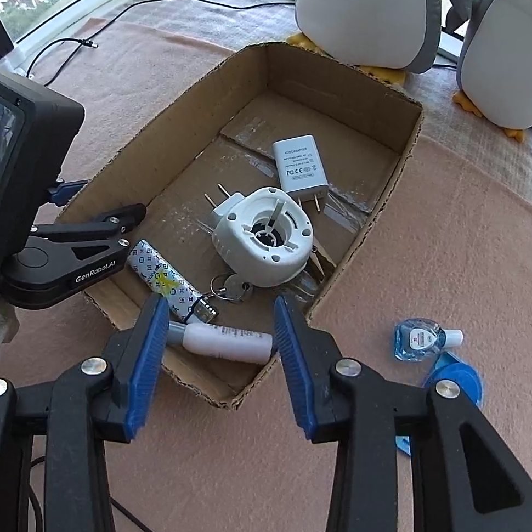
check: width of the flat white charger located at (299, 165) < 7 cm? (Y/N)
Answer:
Y
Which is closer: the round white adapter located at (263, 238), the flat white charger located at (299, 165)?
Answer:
round white adapter
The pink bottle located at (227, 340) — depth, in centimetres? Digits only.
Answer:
19.6
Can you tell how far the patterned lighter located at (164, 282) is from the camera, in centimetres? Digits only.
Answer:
23.2
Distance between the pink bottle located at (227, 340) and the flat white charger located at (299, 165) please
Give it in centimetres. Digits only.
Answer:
13.8
